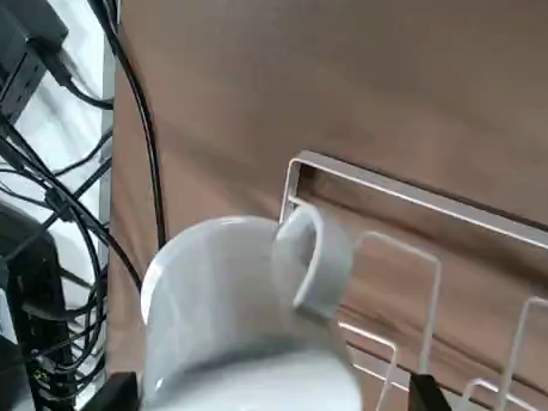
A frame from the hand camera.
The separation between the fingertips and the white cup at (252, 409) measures 2.7 centimetres.
